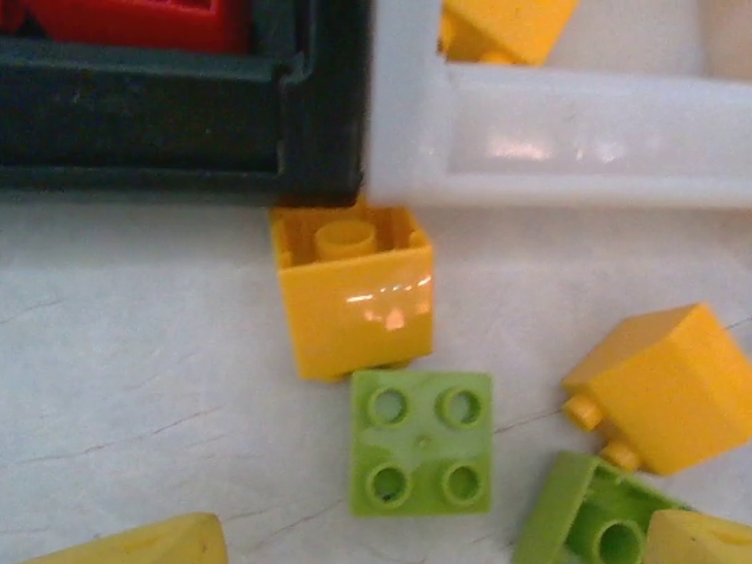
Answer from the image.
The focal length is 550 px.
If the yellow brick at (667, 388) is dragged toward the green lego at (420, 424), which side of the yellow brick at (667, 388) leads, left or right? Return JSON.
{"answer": "left"}

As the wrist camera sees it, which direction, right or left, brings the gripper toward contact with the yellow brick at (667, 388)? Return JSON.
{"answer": "right"}

